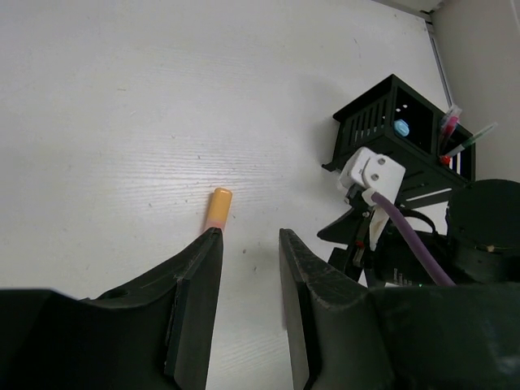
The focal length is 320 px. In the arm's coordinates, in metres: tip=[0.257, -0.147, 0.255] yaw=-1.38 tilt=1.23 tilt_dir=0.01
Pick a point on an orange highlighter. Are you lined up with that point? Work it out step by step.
Orange highlighter: at (221, 199)
Where the gripper would land if it went straight down: (159, 270)
Gap right in the picture ≈ 0.065 m
Gap up in the picture ≈ 0.087 m
Picture right, in the arm's axes = (cos(yaw), sin(yaw)) = (cos(-1.38), sin(-1.38)) = (0.190, -0.982)
Picture up, in the arm's axes = (-sin(yaw), cos(yaw)) = (0.982, 0.190)
Move = gap right × picture right + gap up × picture up = 0.065 × (0.190, -0.982) + 0.087 × (0.982, 0.190) = (0.098, -0.047) m
Goal = tip + move = (0.257, -0.147) + (0.098, -0.047) = (0.355, -0.194) m
Distance to move = √(0.098² + (-0.047)²) = 0.109 m
Lined up (within 0.02 m)? 0.109 ≥ 0.02, so no
